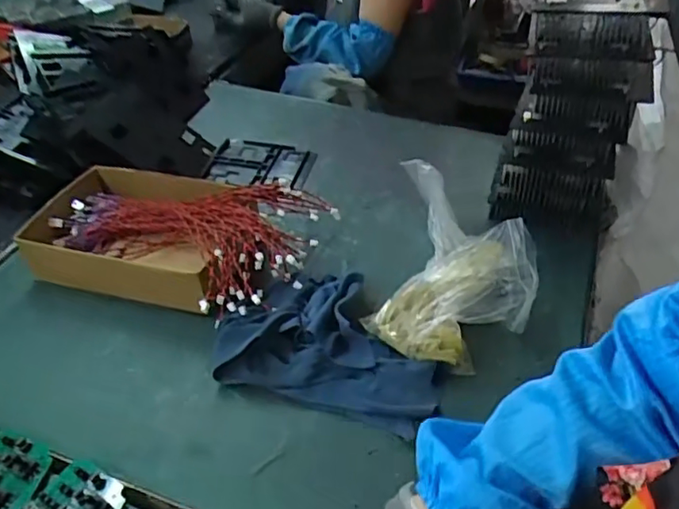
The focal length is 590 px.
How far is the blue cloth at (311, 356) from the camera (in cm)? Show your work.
Edges: (216, 327), (438, 395)
Actual size ≈ 26.4 cm
Size in pixels = √((438 - 216)² + (395 - 327)²) = 232 px
Depth = focal length · actual size / size in pixels = 590 · 26.4 / 232 = 67.1 cm
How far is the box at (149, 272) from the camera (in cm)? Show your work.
Edges: (14, 236), (206, 276)
Actual size ≈ 25.3 cm
Size in pixels = √((206 - 14)² + (276 - 236)²) = 196 px
Depth = focal length · actual size / size in pixels = 590 · 25.3 / 196 = 76.2 cm
